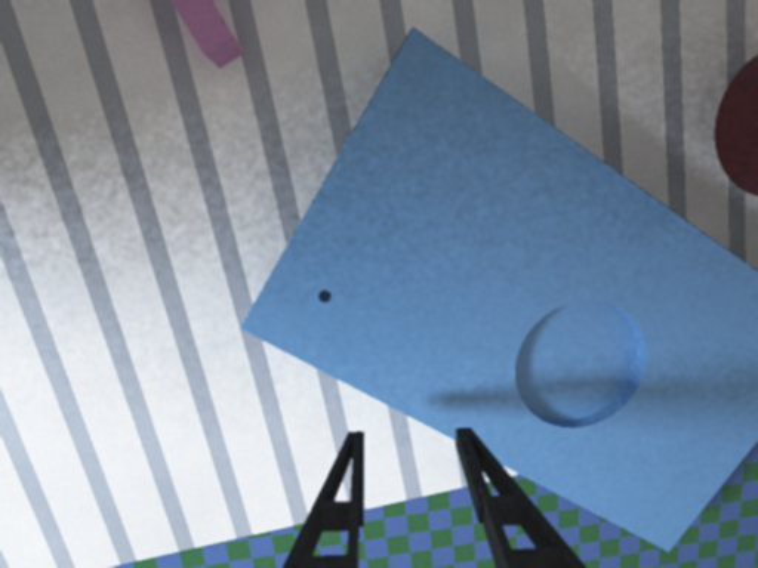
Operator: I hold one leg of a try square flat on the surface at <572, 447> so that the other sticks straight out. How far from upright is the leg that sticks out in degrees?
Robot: Around 0°
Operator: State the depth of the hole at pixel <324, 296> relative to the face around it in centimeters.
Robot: Around 0.5 centimetres
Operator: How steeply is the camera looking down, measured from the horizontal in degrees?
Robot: Around 76°
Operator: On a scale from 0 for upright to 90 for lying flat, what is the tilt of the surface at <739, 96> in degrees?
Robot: Around 6°
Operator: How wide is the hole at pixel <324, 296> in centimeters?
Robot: Around 0.4 centimetres
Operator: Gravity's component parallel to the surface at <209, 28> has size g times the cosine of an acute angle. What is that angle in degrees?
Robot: Around 90°
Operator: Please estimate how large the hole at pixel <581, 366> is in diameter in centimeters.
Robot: Around 4.7 centimetres
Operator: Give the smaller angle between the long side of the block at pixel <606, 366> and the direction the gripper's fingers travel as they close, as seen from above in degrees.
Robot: Around 33°
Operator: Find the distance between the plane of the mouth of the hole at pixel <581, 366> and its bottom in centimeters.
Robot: Around 0.6 centimetres
